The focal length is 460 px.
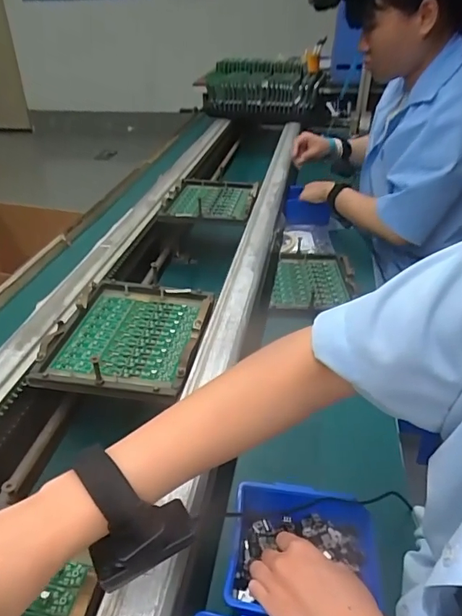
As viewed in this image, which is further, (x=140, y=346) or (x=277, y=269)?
(x=277, y=269)

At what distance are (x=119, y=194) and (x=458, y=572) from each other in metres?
1.159

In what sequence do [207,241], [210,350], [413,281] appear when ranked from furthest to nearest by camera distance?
[207,241] → [210,350] → [413,281]

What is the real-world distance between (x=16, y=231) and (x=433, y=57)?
47.28 inches

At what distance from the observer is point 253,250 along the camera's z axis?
2.554 ft

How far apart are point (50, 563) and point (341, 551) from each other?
286mm

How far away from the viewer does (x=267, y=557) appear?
38.7 centimetres

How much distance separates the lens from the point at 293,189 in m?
1.212

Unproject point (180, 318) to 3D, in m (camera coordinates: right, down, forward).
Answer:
(-0.069, 0.014, 0.618)

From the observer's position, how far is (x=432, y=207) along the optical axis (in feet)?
2.784

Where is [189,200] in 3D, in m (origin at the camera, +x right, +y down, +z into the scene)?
(-0.088, -0.226, 0.986)

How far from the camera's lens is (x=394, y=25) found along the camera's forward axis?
0.854 m

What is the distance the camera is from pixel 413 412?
31.3cm

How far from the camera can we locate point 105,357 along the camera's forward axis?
1.823ft

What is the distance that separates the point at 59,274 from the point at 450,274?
29.93 inches

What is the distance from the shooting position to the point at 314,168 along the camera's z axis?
1.170 m

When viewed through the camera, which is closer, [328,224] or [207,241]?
[207,241]

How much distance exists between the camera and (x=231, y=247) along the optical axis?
1052 mm

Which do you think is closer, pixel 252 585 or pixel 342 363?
pixel 342 363

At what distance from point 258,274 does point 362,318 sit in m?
0.427

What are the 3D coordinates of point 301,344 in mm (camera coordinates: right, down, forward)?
(52, 28, 344)

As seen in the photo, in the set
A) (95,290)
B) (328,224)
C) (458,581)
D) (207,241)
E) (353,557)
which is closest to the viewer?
(458,581)

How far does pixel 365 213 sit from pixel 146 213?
46.0 centimetres
